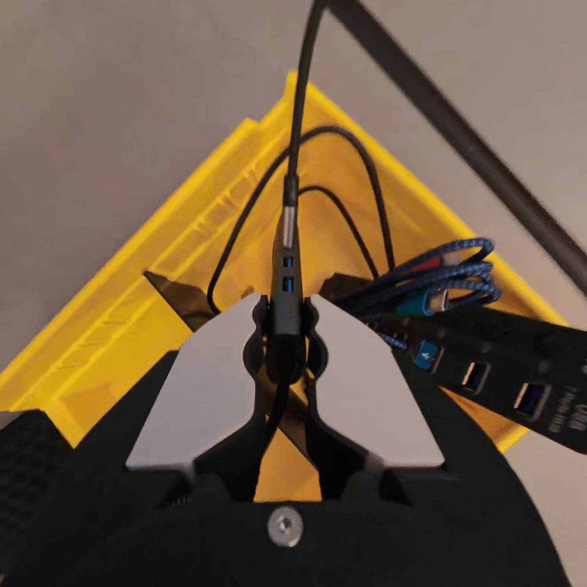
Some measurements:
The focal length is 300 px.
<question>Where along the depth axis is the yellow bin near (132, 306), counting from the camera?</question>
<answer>21.5 centimetres</answer>
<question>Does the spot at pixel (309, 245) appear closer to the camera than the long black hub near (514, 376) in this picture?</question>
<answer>no</answer>
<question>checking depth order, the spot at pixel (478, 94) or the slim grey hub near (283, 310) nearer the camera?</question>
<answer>the slim grey hub near (283, 310)</answer>
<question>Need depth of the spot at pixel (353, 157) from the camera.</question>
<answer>18.5 centimetres</answer>
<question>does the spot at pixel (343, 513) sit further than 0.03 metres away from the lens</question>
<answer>yes</answer>
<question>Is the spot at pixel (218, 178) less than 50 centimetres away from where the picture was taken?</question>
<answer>yes</answer>
